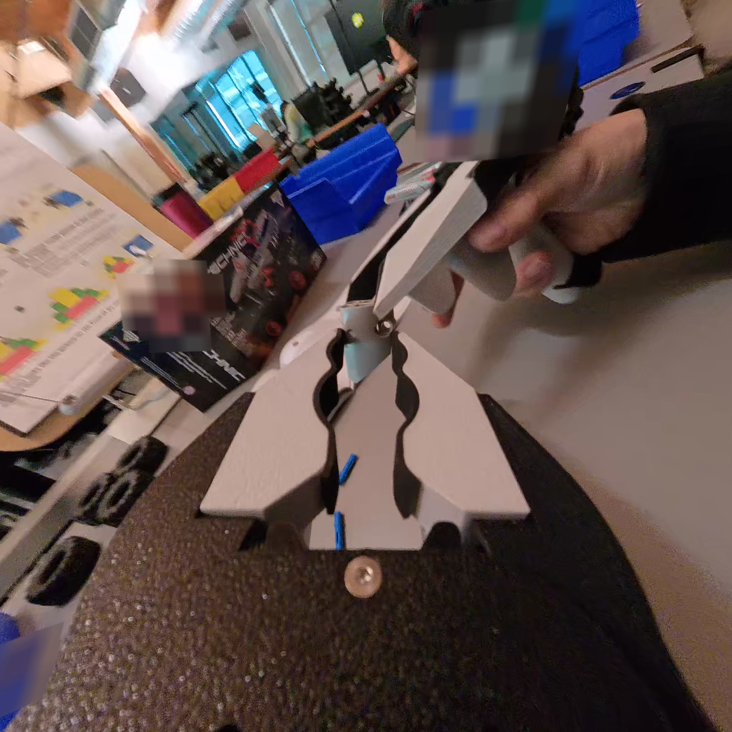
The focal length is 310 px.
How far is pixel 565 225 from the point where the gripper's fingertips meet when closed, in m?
0.131

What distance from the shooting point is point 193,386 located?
0.373 m

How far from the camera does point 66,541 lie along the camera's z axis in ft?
1.004

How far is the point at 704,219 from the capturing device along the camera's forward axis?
155 millimetres

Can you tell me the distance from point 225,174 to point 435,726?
2.786m

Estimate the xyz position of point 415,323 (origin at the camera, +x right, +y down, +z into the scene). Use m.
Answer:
(0.048, -0.042, 0.299)

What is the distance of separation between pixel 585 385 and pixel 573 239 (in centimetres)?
8.5

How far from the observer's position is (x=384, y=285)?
0.129 m

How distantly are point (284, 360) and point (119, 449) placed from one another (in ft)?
1.030

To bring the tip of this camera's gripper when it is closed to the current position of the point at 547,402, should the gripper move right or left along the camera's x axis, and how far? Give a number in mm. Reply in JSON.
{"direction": "right", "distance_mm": 110}

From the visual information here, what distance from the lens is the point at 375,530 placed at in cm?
18.7

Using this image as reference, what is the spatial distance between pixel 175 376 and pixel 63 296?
17.6 cm

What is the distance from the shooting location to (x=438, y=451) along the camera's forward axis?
0.077 m

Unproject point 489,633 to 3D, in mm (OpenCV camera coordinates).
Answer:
(18, 38, 44)

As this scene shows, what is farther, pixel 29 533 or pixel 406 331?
pixel 29 533

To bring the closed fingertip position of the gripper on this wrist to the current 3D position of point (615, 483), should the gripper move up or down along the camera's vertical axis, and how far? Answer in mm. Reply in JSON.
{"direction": "down", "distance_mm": 70}

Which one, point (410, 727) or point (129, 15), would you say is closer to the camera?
point (410, 727)

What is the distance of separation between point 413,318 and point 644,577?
0.236m

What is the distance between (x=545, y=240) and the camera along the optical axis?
6.58 inches

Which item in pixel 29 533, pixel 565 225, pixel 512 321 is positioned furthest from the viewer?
pixel 29 533

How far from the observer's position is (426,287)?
0.183 metres

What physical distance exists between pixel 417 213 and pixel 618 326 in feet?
0.479

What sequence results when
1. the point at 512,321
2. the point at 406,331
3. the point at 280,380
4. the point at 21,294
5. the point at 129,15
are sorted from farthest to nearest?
the point at 129,15
the point at 21,294
the point at 406,331
the point at 512,321
the point at 280,380

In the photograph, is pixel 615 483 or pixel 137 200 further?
pixel 137 200

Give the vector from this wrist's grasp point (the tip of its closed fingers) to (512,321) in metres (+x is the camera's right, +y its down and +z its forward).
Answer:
(0.115, -0.020, 0.088)

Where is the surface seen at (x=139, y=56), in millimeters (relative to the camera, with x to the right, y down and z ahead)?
(-3680, -5025, 4995)

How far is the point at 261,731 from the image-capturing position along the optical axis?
0.036 m
